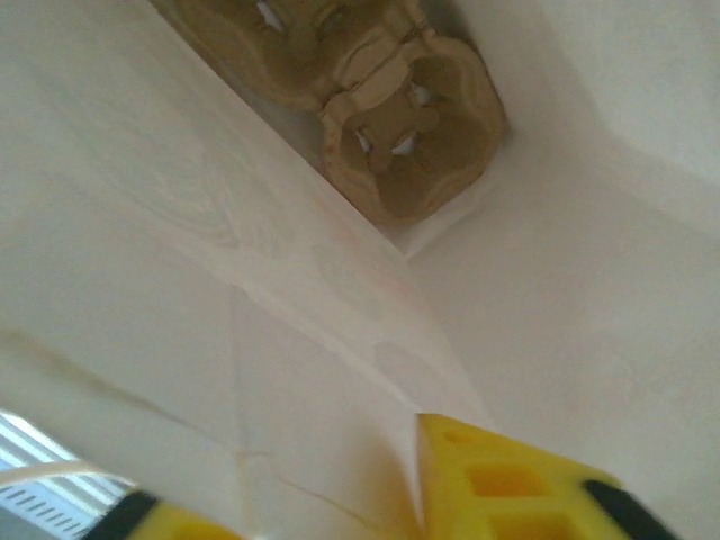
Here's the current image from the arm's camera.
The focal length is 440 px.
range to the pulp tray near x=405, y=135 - 0.299m.
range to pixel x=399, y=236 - 0.288m.
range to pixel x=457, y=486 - 0.062m.
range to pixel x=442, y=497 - 0.060m.
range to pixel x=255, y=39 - 0.247m.
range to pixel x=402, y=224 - 0.286m.
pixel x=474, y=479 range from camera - 0.070m.
